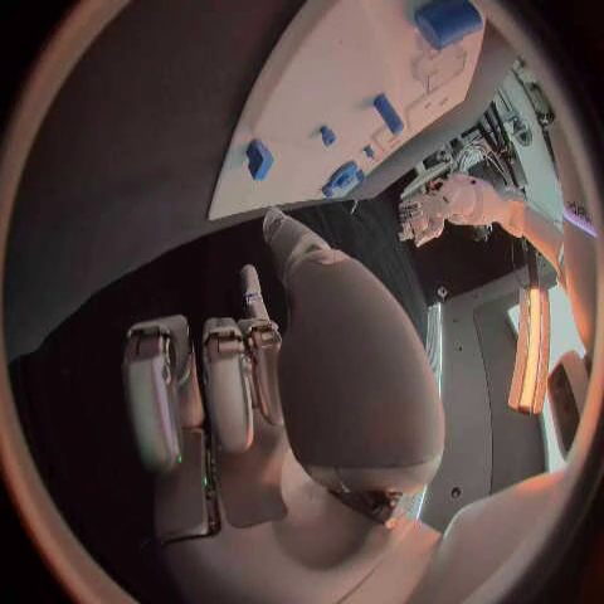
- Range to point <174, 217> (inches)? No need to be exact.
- Maybe 6 in.
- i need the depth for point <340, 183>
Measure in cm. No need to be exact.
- Point <340, 183> sits about 29 cm away.
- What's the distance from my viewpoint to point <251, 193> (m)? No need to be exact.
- It's 0.20 m away.
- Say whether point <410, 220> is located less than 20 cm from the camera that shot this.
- no
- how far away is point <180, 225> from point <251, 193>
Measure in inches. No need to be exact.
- It's about 4 in.
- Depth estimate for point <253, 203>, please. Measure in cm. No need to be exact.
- Maybe 22 cm.
